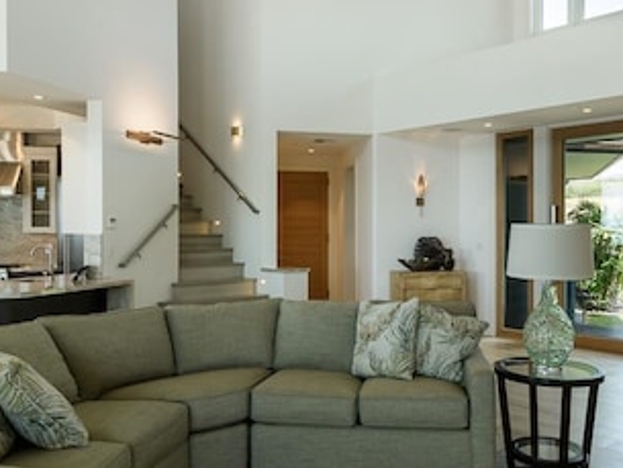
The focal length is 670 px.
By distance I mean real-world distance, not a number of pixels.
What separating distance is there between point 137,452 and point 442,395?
1583 millimetres

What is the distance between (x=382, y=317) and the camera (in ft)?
13.4

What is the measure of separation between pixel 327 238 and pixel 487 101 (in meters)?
4.52

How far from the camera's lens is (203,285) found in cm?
794

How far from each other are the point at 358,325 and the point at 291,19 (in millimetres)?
5230

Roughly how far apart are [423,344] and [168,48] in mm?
5021

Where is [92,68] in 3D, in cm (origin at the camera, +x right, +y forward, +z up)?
(-208, 660, 159)

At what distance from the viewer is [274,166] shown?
825cm

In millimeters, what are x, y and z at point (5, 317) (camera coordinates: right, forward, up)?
(-2477, 5662, -683)

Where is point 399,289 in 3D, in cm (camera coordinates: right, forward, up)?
(111, 824, -69)

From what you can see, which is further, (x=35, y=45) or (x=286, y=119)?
(x=286, y=119)

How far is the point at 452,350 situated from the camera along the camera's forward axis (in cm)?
389

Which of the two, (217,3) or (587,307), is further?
(217,3)

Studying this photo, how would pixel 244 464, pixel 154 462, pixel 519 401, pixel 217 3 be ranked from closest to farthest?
pixel 154 462, pixel 244 464, pixel 519 401, pixel 217 3

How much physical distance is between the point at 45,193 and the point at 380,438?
22.4ft

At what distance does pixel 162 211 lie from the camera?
7.53 meters

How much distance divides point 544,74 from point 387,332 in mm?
3880

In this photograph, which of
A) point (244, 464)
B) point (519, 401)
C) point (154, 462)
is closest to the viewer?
point (154, 462)

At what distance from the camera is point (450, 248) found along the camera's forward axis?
8.79 meters

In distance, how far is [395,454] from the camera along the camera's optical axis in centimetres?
359

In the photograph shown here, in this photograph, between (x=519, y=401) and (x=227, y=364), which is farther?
(x=519, y=401)

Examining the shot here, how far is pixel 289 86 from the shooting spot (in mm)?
8274

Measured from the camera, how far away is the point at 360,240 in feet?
29.5
